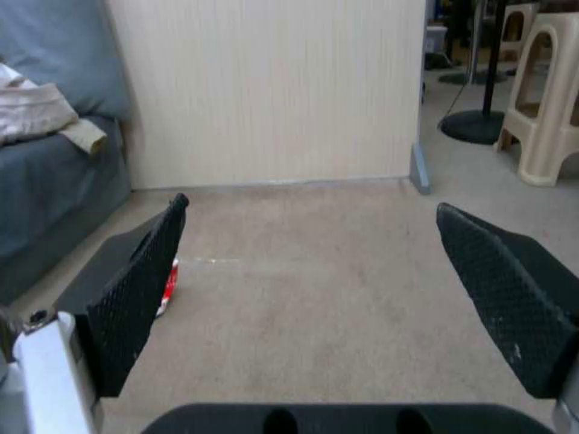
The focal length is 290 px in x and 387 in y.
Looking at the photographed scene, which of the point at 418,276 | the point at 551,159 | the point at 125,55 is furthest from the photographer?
the point at 125,55

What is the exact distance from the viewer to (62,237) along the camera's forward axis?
3.057ft

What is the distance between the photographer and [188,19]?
1.068 m

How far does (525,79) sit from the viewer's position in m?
1.189

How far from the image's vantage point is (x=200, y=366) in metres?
0.605

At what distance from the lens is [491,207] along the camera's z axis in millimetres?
965

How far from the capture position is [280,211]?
107.6 cm

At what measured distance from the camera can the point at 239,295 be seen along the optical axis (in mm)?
758

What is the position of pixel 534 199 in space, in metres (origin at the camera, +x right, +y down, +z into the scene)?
(0.821, -0.046, 0.979)

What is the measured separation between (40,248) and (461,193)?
4.504 feet

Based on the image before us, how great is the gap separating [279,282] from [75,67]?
919 millimetres

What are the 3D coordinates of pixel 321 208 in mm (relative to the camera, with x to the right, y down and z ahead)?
(111, -25, 1065)

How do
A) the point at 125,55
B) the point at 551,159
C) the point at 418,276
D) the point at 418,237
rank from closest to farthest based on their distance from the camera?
the point at 418,276, the point at 418,237, the point at 551,159, the point at 125,55

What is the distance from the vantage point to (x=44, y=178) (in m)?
0.849

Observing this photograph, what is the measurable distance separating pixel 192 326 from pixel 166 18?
86.4 cm

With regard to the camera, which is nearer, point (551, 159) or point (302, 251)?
point (302, 251)

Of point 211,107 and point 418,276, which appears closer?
point 418,276

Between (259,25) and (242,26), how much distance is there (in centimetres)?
6.2

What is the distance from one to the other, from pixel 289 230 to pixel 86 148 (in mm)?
702

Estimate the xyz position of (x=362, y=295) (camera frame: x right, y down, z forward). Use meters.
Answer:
(0.176, 0.142, 0.717)

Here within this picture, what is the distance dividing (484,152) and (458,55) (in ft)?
9.184

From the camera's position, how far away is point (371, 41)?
3.431 feet

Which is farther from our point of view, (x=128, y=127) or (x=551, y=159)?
(x=128, y=127)
